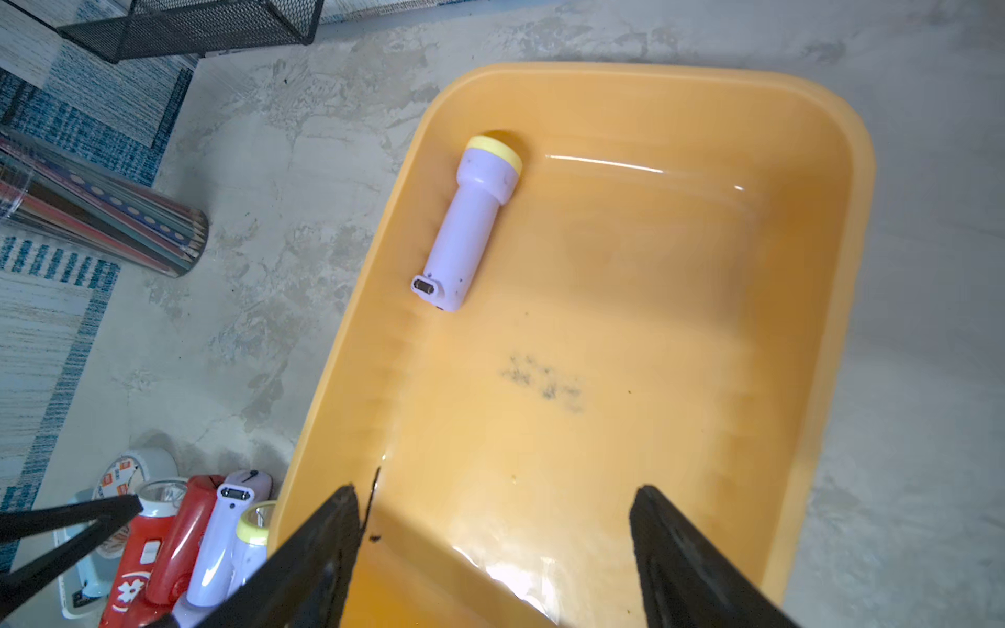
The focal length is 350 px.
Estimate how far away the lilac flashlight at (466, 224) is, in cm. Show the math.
True span: about 12.1 cm
Edge pixels: (434, 304), (500, 142)
Apparent span = sqrt((500 - 434)^2 + (304 - 142)^2) = 175 px
Distance = focal length * true span / apparent span = 350 * 12.1 / 175 = 24.2 cm
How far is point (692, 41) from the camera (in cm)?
27.0
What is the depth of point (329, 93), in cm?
40.5
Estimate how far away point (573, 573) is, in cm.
22.4
